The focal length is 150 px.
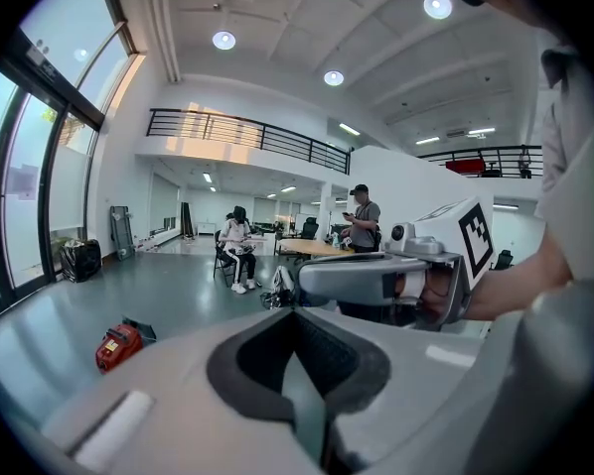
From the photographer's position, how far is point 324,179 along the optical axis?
4433 millimetres

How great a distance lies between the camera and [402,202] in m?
3.113

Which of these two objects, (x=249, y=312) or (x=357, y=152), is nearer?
(x=249, y=312)

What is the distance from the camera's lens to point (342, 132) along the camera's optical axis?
18.206 feet

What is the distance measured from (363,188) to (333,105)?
4456 mm

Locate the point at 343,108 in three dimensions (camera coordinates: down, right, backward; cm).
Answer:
(-454.4, 166.9, -419.2)

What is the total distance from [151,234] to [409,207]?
7419 mm

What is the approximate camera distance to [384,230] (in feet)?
11.550

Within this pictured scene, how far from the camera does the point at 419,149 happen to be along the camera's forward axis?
587.7 centimetres

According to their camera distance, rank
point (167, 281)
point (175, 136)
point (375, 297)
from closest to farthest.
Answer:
point (375, 297) < point (167, 281) < point (175, 136)

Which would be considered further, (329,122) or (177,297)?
(329,122)

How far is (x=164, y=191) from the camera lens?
14.039 ft

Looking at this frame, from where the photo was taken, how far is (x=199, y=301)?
1.508 m

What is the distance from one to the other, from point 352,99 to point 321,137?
234.1 cm

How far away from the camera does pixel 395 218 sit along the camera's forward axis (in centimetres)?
327.1

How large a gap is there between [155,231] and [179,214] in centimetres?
216.1

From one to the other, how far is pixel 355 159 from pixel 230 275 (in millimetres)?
4813

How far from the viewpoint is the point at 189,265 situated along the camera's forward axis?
8.448ft

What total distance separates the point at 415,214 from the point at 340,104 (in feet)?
14.685

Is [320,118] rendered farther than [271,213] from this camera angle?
No

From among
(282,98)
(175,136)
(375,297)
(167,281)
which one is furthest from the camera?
(282,98)

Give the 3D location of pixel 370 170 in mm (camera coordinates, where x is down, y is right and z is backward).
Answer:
(-1942, 2120, -3890)

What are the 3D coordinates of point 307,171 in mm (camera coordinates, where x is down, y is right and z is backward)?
(-1944, 313, -4150)
